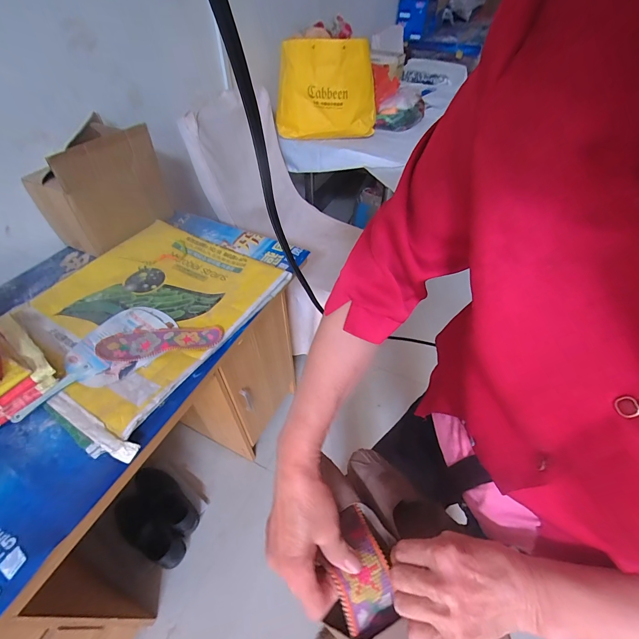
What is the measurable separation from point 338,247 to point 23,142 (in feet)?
3.03

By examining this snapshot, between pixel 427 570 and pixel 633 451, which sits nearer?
pixel 633 451

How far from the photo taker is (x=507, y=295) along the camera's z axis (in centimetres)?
22.0

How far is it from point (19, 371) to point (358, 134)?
49.21 inches

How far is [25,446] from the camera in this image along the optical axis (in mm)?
519

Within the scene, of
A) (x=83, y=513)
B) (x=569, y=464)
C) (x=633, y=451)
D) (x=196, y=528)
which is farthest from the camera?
(x=196, y=528)

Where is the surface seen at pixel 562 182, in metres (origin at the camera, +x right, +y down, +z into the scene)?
(0.140, -0.079, 0.189)

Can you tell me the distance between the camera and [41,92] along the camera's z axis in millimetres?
914

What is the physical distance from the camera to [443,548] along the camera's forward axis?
28.5cm

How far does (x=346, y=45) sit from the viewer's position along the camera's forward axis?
3.394ft

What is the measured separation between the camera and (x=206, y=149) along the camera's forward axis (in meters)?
1.06

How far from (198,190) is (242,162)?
0.717ft

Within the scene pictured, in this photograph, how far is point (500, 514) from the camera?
1.093 ft

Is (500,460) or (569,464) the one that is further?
(500,460)

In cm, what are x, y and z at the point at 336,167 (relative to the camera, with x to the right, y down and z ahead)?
(6.5, -58.6, 126.7)

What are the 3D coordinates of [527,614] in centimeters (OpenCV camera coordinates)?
(17.5, 24.9, 27.7)

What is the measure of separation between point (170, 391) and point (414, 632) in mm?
459

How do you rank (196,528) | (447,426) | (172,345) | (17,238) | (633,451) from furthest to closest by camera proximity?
(196,528) → (17,238) → (172,345) → (447,426) → (633,451)

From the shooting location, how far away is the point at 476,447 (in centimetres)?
31.2

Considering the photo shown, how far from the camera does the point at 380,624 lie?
0.31 meters

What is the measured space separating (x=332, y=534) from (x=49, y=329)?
2.311ft

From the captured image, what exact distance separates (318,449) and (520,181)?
0.27 m

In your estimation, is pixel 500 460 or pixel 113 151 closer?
pixel 500 460
